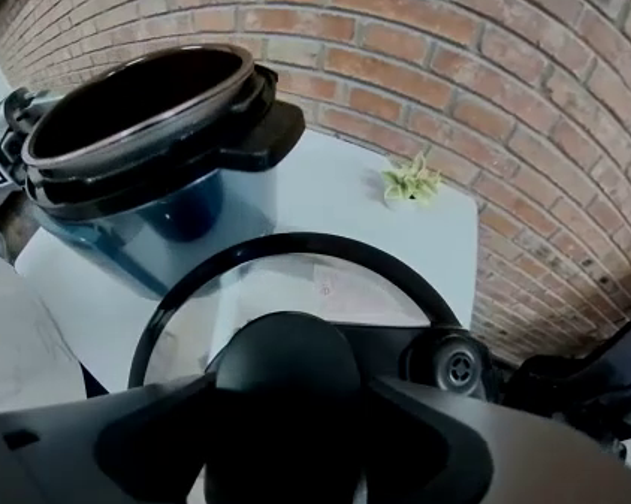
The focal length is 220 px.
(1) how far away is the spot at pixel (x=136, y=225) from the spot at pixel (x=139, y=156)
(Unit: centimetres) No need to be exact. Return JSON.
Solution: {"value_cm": 5}
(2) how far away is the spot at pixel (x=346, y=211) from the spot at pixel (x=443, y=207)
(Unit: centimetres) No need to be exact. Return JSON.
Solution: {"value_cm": 20}
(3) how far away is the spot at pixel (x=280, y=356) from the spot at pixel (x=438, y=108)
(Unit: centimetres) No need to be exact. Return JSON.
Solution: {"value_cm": 45}
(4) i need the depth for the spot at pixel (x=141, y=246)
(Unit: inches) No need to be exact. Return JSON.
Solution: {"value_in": 6}
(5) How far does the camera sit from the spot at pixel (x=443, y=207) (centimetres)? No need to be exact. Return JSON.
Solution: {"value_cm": 41}
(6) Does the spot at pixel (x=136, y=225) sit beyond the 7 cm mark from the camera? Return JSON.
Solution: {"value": true}
